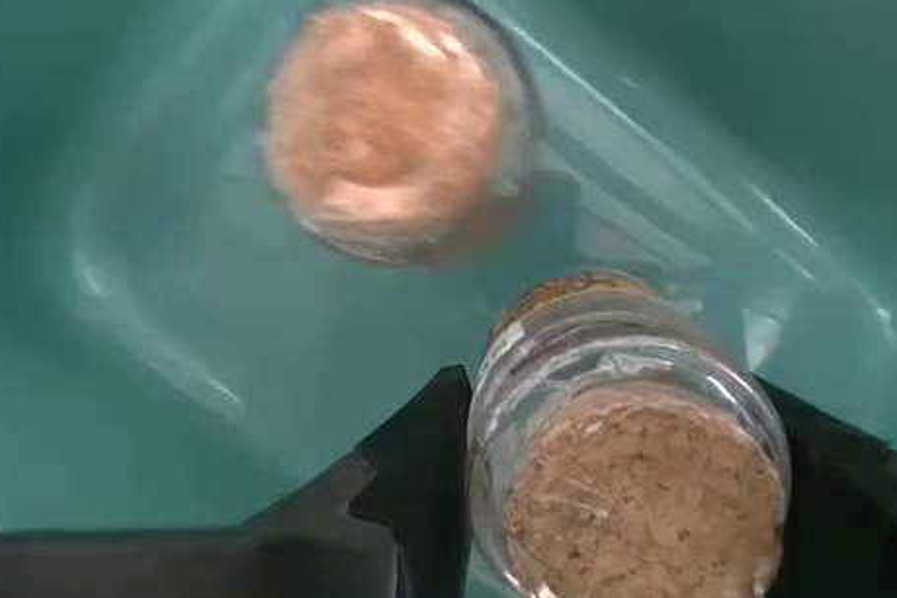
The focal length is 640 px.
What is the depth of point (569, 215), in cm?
14.4
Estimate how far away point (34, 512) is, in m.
0.10
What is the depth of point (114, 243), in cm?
14.2
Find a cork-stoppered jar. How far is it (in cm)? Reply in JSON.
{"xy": [632, 454], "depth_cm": 7.0}
